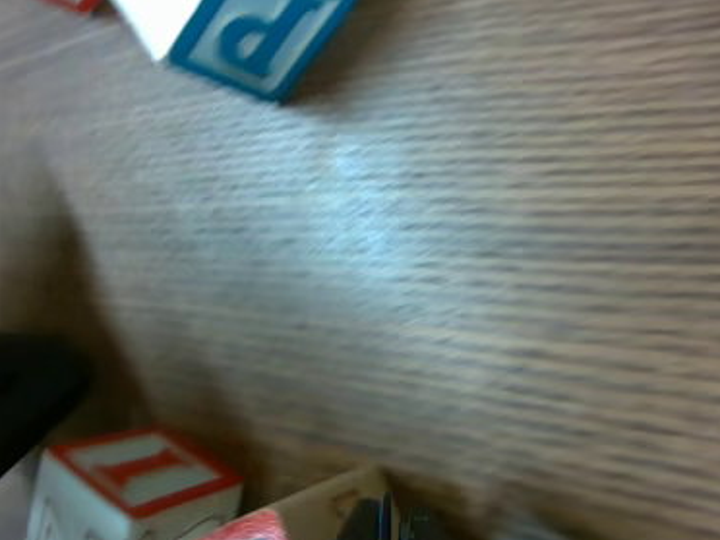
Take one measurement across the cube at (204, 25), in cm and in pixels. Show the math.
Real size ≈ 3.8 cm
Edge pixels: (130, 25), (339, 25)
Apparent size = 339 - 130 = 209 px
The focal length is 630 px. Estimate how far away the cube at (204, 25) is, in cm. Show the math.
Depth = focal length · real size / apparent size = 630 · 3.8 / 209 = 11.5 cm
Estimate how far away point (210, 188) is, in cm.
14.1
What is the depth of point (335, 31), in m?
0.12
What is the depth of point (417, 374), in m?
0.12
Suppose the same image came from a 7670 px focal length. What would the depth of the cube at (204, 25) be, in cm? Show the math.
Depth = focal length · real size / apparent size = 7670 · 3.8 / 209 = 139.5 cm
